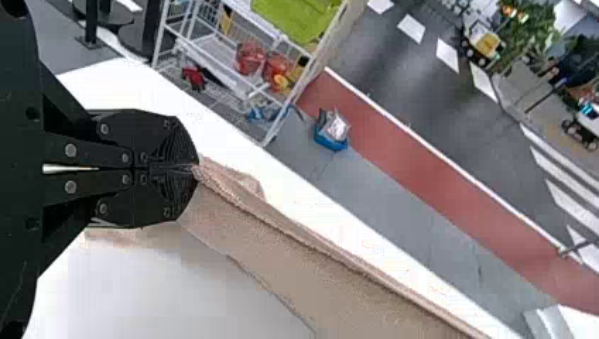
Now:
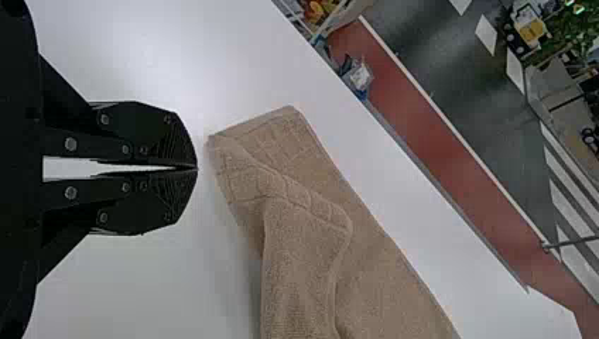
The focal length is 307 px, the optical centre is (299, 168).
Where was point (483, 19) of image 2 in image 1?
[440, 41]
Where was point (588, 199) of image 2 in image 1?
[588, 190]
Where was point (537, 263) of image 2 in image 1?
[559, 271]
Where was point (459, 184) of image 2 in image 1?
[458, 208]
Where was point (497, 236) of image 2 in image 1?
[510, 253]
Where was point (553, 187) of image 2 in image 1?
[551, 186]
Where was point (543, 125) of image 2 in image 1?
[523, 127]
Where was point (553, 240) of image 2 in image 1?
[568, 244]
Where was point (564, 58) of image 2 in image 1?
[524, 60]
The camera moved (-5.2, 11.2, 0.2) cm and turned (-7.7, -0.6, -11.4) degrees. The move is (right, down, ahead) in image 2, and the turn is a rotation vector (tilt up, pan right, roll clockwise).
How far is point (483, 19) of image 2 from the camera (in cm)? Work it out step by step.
In image 1: (440, 41)
Lens distortion: small
With the camera's turn undone = (440, 41) rotated by (7.7, 0.6, 11.4) degrees = (481, 23)
Parallax in y = 23 - 19 = 4 px, too small to triangulate
Depth by eye ≈ 667.1 cm
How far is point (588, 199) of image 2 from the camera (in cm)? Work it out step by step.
In image 1: (588, 190)
Lens distortion: small
With the camera's turn undone = (588, 190) rotated by (7.7, 0.6, 11.4) degrees = (584, 206)
Parallax in y = 206 - 199 = 7 px, too small to triangulate
Depth by eye ≈ 475.0 cm
